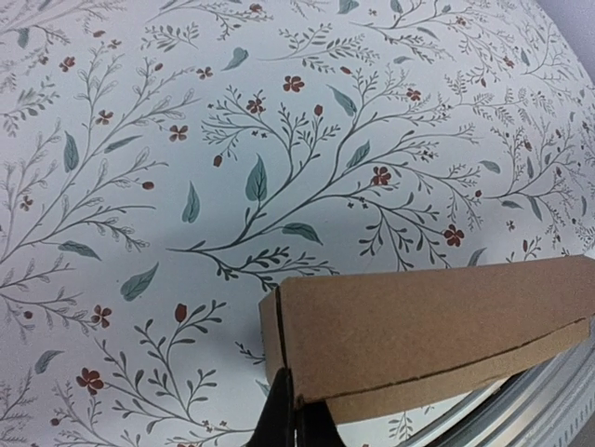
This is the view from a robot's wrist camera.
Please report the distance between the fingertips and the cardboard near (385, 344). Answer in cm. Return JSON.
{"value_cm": 3.3}
